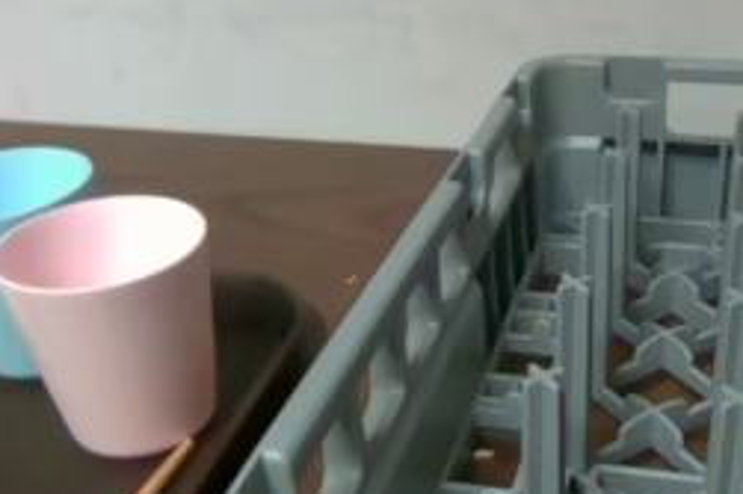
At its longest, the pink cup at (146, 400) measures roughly 101 millimetres.
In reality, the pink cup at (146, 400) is 66 millimetres wide.
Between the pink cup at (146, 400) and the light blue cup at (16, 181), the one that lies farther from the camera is the light blue cup.
